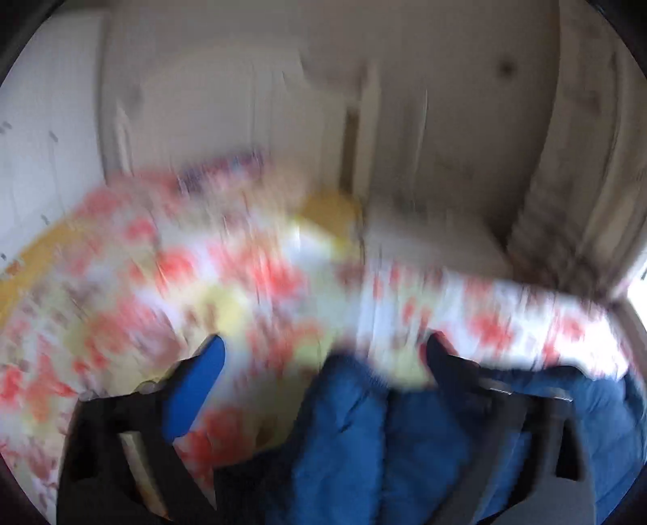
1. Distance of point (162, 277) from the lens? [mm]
About 240 mm.
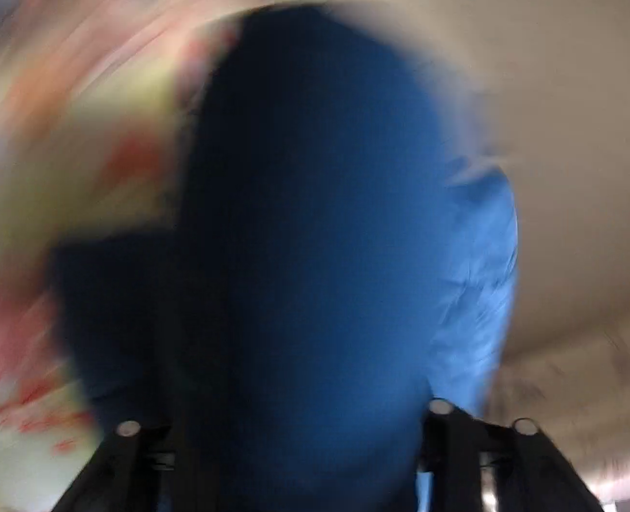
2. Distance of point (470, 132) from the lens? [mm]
About 950 mm.
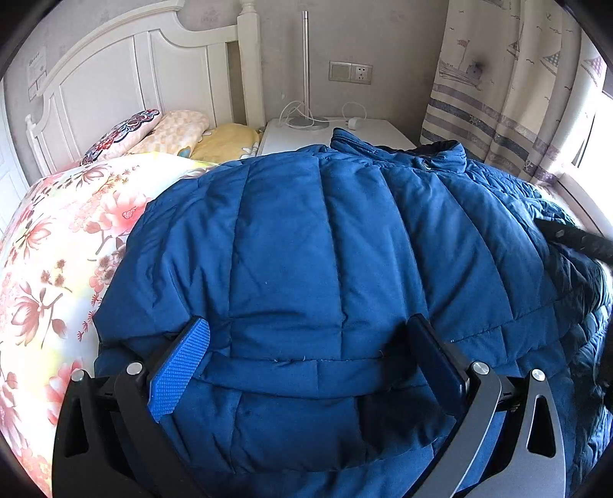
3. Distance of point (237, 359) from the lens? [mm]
About 102 mm.
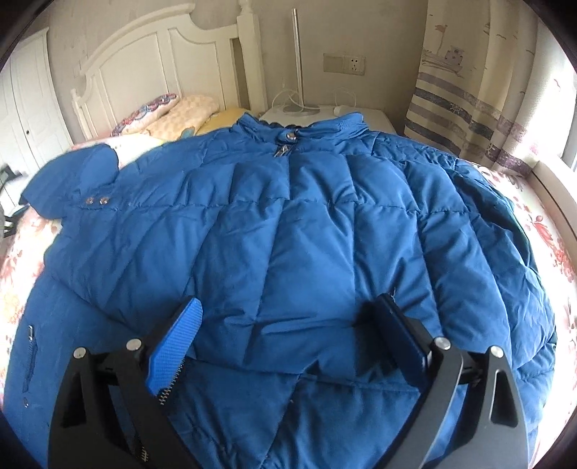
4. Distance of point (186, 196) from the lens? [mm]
About 176 mm.
